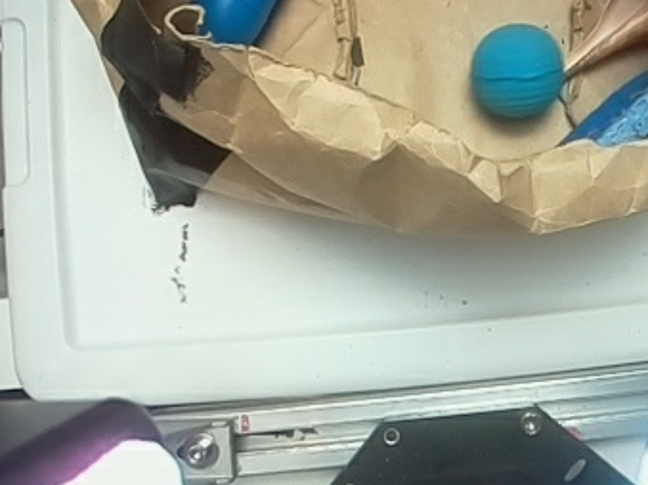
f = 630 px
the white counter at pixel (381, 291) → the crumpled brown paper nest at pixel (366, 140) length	5 inches
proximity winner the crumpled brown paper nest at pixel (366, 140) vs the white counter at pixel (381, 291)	the crumpled brown paper nest
